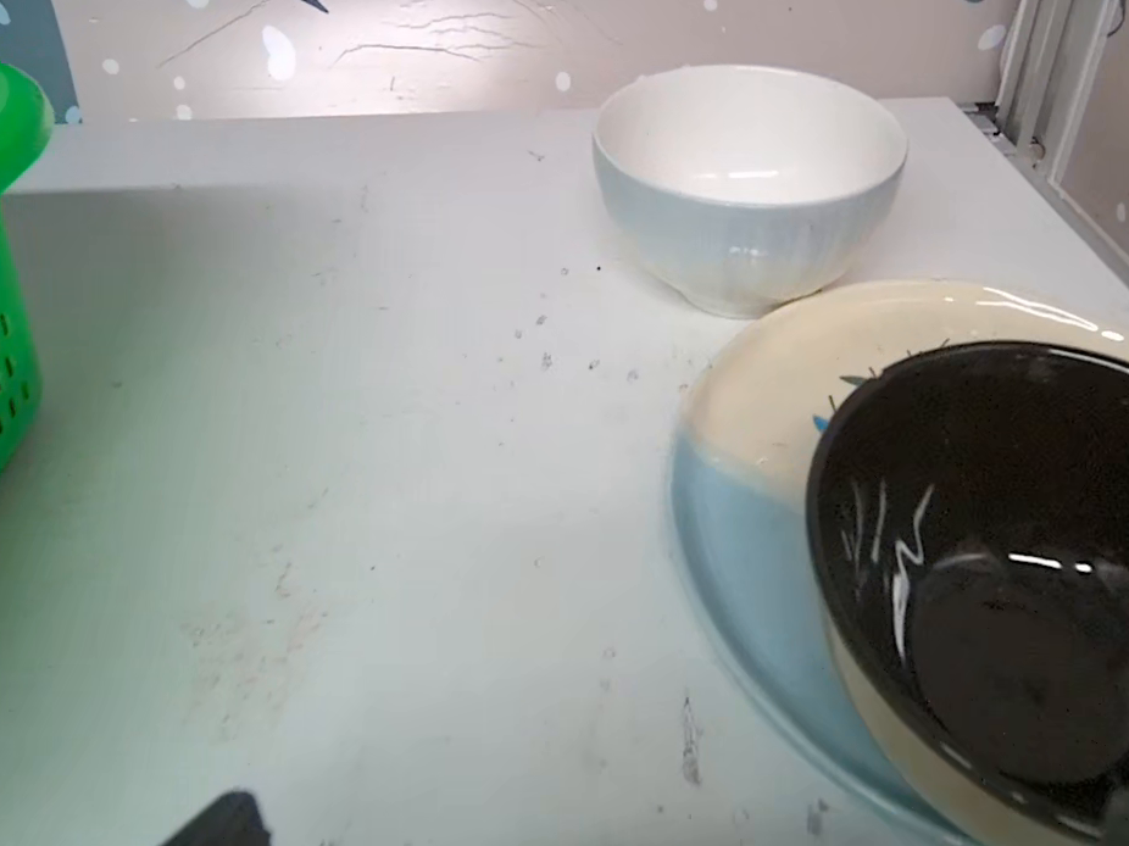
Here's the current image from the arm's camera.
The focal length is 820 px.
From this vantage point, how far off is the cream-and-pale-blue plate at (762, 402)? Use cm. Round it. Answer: 28 cm.
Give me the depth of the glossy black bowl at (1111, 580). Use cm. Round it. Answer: 21 cm.
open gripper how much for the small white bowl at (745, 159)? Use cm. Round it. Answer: 10 cm.
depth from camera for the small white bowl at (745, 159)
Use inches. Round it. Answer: 15 in.
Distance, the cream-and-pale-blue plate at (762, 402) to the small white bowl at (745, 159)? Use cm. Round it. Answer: 14 cm.
